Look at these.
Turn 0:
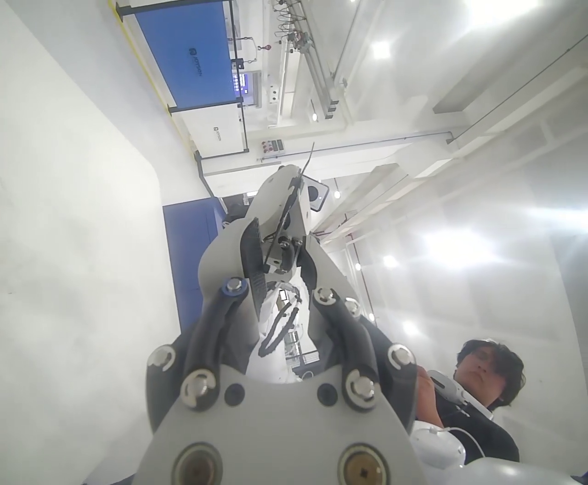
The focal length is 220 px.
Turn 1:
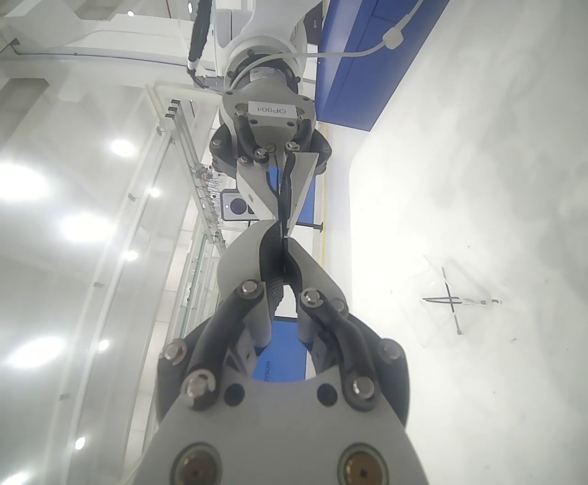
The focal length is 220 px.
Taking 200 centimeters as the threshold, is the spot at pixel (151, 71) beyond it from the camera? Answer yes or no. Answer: yes
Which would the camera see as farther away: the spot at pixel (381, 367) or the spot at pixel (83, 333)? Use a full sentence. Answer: Comparing how far the spot at pixel (381, 367) and the spot at pixel (83, 333) are from the camera, the farther is the spot at pixel (83, 333).
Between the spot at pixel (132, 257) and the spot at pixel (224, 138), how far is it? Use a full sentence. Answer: The 3D distance between the spot at pixel (224, 138) and the spot at pixel (132, 257) comes to 533 centimeters.
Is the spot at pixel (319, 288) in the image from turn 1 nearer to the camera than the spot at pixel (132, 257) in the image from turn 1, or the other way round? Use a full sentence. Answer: Of the spot at pixel (132, 257) in the image from turn 1 and the spot at pixel (319, 288) in the image from turn 1, the camera is closer to the spot at pixel (319, 288) in the image from turn 1.
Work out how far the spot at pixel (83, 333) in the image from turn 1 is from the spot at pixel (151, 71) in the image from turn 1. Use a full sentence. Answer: Taking depth into account, the spot at pixel (83, 333) in the image from turn 1 and the spot at pixel (151, 71) in the image from turn 1 are 483 centimeters apart.
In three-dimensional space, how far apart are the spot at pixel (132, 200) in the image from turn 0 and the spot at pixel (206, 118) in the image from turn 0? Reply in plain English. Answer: Straight-line distance, the spot at pixel (132, 200) in the image from turn 0 to the spot at pixel (206, 118) in the image from turn 0: 386 centimeters.
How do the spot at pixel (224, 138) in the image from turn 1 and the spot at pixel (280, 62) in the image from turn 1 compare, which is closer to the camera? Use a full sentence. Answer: Weighing the spot at pixel (224, 138) in the image from turn 1 against the spot at pixel (280, 62) in the image from turn 1 for camera distance, the nearer is the spot at pixel (224, 138) in the image from turn 1.
